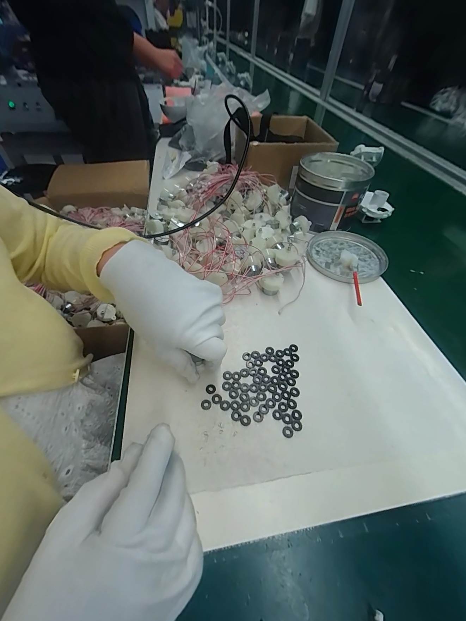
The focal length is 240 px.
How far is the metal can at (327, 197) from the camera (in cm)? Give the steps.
Opposite edges: (294, 185), (369, 185)
Physical size: about 14.6 cm
Size in pixels = 369 - 294 = 75 px
Distance from the camera = focal length * physical size / size in pixels = 240 * 14.6 / 75 = 46.7 cm
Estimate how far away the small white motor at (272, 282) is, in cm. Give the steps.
Opposite edges: (258, 283), (283, 283)
Physical size: about 3.7 cm
Size in pixels = 283 - 258 = 25 px
Distance from the camera = focal length * physical size / size in pixels = 240 * 3.7 / 25 = 35.5 cm
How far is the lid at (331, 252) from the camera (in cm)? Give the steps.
Opposite edges: (307, 246), (386, 269)
Physical size: about 14.5 cm
Size in pixels = sqrt((386 - 307)^2 + (269 - 246)^2) = 82 px
Distance from the camera = focal length * physical size / size in pixels = 240 * 14.5 / 82 = 42.4 cm
